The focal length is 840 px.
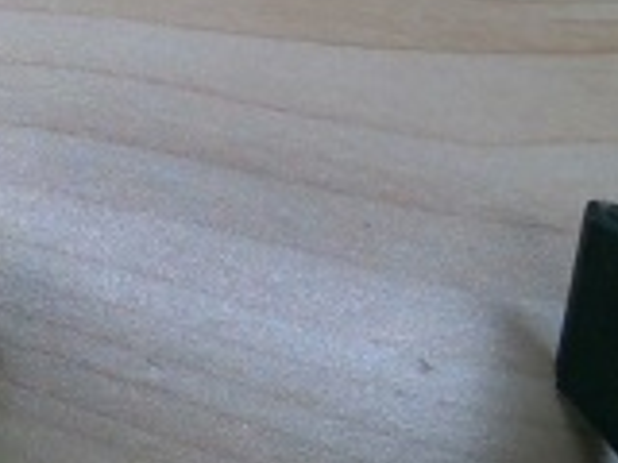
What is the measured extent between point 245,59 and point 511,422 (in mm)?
63

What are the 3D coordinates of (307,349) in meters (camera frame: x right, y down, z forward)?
(-0.001, 0.015, 0.107)

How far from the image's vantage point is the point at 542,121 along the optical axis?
12.8 centimetres

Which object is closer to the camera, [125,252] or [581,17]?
[125,252]

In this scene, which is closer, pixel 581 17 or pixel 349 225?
pixel 349 225

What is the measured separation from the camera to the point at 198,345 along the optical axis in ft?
0.34

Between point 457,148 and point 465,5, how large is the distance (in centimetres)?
2.7

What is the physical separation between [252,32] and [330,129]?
0.81 inches

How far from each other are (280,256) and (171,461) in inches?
1.19

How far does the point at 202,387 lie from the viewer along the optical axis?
0.10m

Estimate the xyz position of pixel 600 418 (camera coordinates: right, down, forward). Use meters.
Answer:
(0.032, 0.021, 0.101)

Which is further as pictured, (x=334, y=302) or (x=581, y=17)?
(x=581, y=17)

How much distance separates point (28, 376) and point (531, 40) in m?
0.09

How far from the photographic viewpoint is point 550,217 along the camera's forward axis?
0.12m

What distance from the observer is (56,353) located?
0.334ft

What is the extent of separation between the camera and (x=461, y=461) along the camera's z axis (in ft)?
0.34

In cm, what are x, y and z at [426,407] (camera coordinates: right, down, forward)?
(1.4, 2.2, 10.6)

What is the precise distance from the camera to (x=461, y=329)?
11.1 cm

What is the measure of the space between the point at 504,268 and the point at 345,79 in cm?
3.6

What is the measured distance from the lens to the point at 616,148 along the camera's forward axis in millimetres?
128

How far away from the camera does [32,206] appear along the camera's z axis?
0.11 metres
